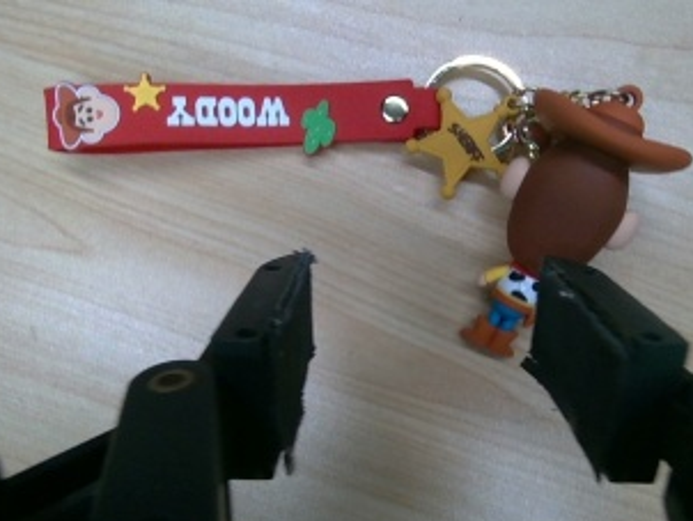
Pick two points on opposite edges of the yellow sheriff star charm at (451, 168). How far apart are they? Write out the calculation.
True size ≈ 2.3 cm
Opposite edges: (445, 198), (464, 115)
Size in pixels = √((464 − 445)² + (198 − 115)²) = 85 px
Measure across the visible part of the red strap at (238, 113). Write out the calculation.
True size ≈ 10.5 cm
Opposite edges: (47, 115), (439, 111)
Size in pixels = √((439 − 47)² + (115 − 111)²) = 392 px
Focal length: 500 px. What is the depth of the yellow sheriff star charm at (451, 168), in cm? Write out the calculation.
Distance = focal length × true size ÷ size in pixels = 500 × 2.3 ÷ 85 = 13.5 cm
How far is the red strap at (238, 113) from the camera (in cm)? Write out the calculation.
Distance = focal length × true size ÷ size in pixels = 500 × 10.5 ÷ 392 = 13.4 cm
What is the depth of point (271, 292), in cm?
8.4
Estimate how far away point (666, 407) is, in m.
0.073
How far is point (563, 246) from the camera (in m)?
0.125
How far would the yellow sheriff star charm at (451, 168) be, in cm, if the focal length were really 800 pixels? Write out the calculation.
Distance = focal length × true size ÷ size in pixels = 800 × 2.3 ÷ 85 = 21.6 cm
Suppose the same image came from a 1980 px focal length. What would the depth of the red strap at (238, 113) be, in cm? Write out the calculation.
Distance = focal length × true size ÷ size in pixels = 1980 × 10.5 ÷ 392 = 53.0 cm
